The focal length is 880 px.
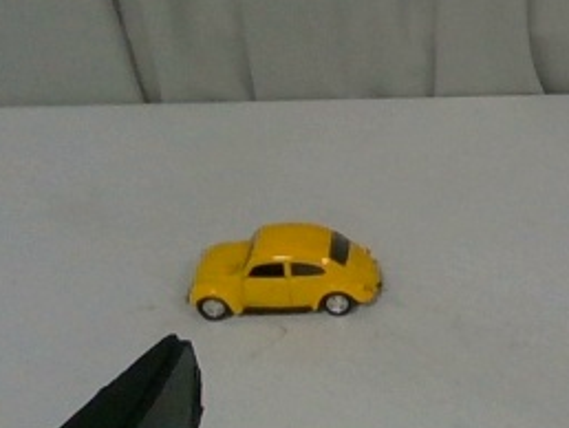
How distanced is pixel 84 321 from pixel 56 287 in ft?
0.16

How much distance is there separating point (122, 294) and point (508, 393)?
0.24 metres

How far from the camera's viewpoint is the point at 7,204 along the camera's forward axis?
67.8 centimetres

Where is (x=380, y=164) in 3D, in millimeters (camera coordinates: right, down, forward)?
(73, -37, 659)

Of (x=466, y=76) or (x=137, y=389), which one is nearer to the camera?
(x=137, y=389)

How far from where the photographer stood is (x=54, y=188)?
0.69 metres

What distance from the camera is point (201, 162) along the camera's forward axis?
68.1 centimetres

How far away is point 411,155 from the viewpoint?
0.66 meters

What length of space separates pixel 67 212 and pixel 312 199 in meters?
0.17

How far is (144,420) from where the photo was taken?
0.303 feet

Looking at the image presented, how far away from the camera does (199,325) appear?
20.12 inches

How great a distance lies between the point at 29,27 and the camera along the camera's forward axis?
65.0 centimetres

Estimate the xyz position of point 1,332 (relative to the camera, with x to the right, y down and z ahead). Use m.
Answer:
(-0.155, 0.065, 0.532)

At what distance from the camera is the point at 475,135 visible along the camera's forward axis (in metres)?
0.66

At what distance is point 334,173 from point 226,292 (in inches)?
8.09

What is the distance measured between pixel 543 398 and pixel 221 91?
1.081ft

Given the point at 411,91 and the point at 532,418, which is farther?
the point at 411,91

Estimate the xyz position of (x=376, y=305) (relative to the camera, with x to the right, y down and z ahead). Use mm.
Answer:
(53, 52, 508)

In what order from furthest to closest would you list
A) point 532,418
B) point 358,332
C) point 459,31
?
point 459,31, point 358,332, point 532,418

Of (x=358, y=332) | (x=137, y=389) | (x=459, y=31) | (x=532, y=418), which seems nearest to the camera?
(x=137, y=389)

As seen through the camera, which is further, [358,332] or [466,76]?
[466,76]

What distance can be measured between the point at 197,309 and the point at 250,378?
0.238 feet

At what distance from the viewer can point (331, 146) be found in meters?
0.67
